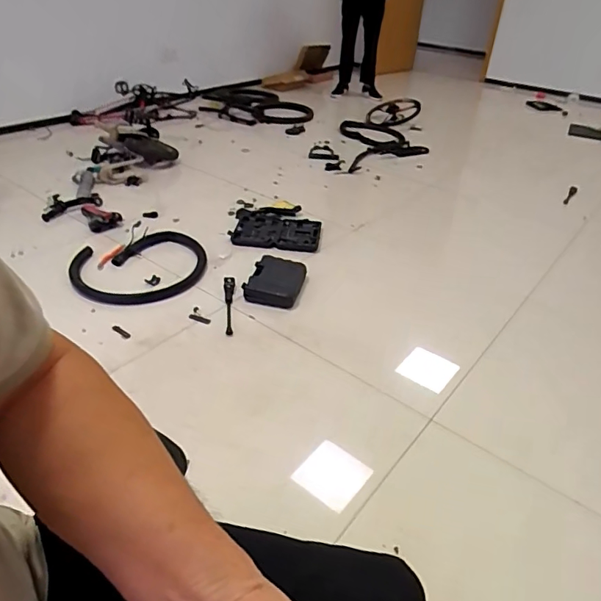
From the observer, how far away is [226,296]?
169.6 cm

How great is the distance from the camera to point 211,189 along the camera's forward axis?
94.76 inches

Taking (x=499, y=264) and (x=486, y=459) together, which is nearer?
(x=486, y=459)

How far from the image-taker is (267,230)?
6.781 feet

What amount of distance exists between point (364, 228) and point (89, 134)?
1564 mm

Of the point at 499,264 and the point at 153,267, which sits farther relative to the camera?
the point at 499,264

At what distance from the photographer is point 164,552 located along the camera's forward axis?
30.0 centimetres

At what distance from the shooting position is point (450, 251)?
7.872 feet

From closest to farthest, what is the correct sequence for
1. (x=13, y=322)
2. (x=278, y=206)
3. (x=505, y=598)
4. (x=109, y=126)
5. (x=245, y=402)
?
(x=13, y=322), (x=505, y=598), (x=245, y=402), (x=278, y=206), (x=109, y=126)

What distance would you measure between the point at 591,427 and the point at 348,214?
1.327 m

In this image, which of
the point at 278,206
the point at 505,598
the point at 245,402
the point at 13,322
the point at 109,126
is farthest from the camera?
the point at 109,126

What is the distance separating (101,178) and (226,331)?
3.963ft

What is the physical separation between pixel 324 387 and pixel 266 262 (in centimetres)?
60.6

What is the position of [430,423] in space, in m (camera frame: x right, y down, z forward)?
(0.347, 0.330, 1.308)

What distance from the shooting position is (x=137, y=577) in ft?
0.989

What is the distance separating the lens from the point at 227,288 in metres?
1.736

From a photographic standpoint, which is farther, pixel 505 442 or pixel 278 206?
pixel 278 206

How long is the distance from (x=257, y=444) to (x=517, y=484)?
0.636 meters

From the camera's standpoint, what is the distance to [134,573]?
30.2 centimetres

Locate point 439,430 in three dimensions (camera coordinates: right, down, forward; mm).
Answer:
(371, 347, 1299)

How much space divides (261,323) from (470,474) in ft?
2.539

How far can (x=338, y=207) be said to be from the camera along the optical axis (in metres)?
2.358

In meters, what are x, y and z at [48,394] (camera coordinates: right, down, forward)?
(-0.170, 0.063, 0.329)
